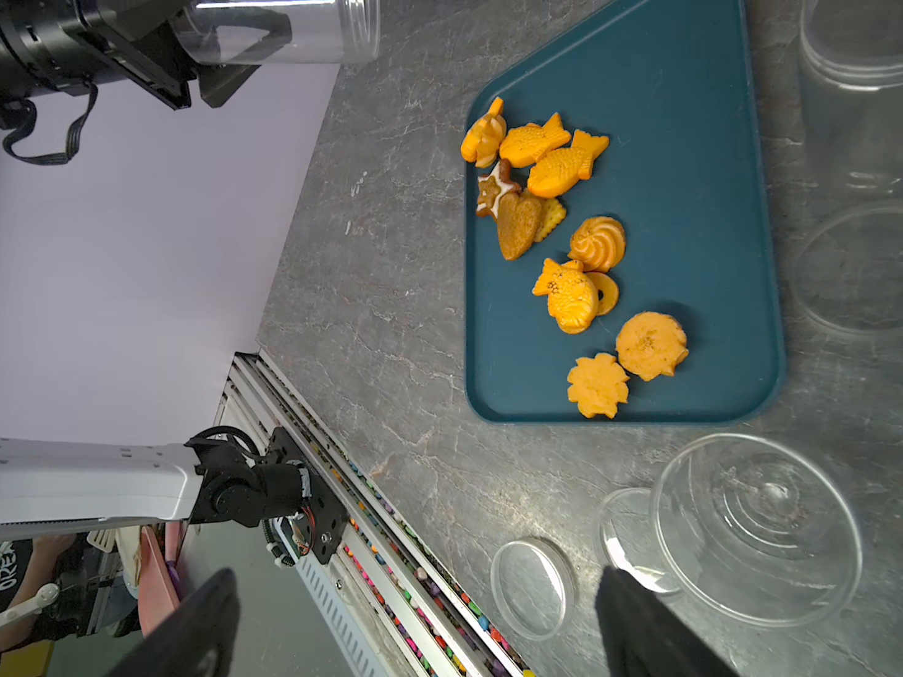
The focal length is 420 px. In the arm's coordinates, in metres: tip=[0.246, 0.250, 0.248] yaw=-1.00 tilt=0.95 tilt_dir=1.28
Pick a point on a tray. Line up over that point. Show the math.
Tray: at (646, 75)
Where the gripper would land: (671, 505)
Error right in the picture: about 0.014 m (measured parallel to the ground, though from here the point appears left of the landing spot)
Error up in the picture: about 0.290 m
Picture right, in the arm's axes = (cos(yaw), sin(yaw)) = (cos(-1.00), sin(-1.00)) = (0.540, -0.841)
Picture up, in the arm's axes = (-sin(yaw), cos(yaw)) = (0.841, 0.540)
Move = error right * picture right + error up * picture up = 0.014 * (0.540, -0.841) + 0.290 * (0.841, 0.540) = (0.251, 0.145) m
New position = tip + move = (0.246, 0.250) + (0.251, 0.145) = (0.497, 0.395) m
Distance to move = sqrt(0.251^2 + 0.145^2) = 0.290 m
Lined up before the move (within 0.02 m)? 0.290 >= 0.02, so no
